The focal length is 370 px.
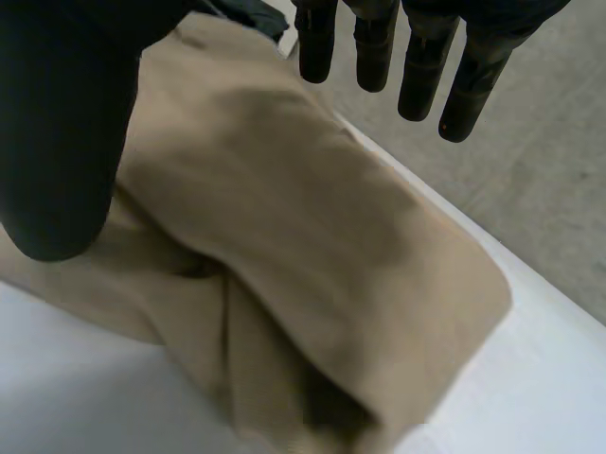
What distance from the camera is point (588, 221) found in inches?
21.50

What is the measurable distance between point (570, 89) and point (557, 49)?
68 mm

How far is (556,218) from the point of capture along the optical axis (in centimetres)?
57.2

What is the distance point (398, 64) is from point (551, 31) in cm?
25.6

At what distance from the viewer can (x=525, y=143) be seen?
60.1 cm

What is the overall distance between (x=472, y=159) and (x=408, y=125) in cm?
14.3

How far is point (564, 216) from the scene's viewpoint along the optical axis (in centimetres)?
56.5

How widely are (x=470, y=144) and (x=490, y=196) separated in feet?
0.325

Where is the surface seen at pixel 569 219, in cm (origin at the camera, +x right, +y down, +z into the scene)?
(41.0, -0.6, 56.1)

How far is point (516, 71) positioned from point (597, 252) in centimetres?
31.1

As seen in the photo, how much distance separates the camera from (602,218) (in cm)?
53.6

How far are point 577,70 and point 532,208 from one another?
216mm

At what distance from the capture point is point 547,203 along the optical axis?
1.901ft

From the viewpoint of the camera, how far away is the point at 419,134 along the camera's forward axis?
0.713 meters

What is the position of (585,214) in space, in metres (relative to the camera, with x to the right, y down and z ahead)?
(0.425, -0.014, 0.549)

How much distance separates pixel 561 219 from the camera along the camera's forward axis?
0.567m

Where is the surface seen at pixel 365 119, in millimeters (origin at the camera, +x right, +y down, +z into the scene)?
(140, -221, 789)

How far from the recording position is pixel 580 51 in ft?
1.821
